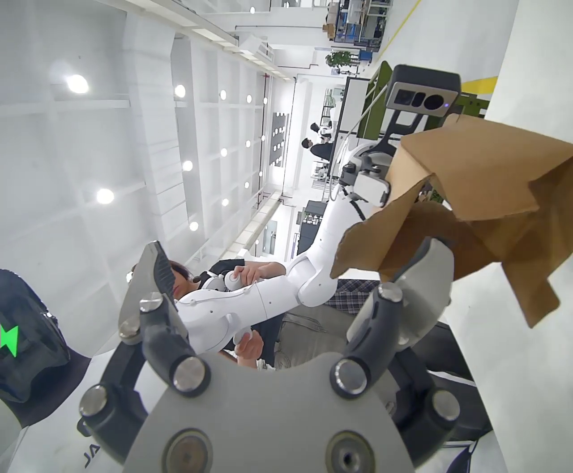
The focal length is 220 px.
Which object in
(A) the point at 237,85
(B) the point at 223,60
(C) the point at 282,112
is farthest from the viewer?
(C) the point at 282,112

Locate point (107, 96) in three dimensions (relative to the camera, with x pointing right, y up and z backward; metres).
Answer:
(-2.927, 2.231, -3.432)

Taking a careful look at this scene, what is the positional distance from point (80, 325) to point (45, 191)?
7.906 feet

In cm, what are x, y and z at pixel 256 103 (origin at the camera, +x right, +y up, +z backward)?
(-67.7, 366.8, -623.8)

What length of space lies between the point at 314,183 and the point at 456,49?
4.569 m

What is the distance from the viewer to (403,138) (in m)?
0.186

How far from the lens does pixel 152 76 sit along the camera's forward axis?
3750 mm

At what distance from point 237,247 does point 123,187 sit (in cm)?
315.0

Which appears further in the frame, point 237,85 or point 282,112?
point 282,112

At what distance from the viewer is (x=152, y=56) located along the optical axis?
366.6 centimetres

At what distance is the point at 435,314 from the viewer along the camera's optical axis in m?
0.075

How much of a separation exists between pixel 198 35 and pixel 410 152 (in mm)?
5772

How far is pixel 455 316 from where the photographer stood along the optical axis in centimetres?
38.3

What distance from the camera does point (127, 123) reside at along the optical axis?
3.798m

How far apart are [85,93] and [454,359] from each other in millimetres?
5138

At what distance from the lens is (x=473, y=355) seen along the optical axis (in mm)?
320

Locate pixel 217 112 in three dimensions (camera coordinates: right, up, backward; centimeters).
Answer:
(-147.3, 275.3, -505.2)

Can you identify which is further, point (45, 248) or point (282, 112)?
point (282, 112)

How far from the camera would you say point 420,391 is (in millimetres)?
67

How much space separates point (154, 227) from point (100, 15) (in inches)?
147.27

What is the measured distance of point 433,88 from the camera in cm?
19.4

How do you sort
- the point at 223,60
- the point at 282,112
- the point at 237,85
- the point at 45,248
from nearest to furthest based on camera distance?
the point at 45,248 → the point at 223,60 → the point at 237,85 → the point at 282,112
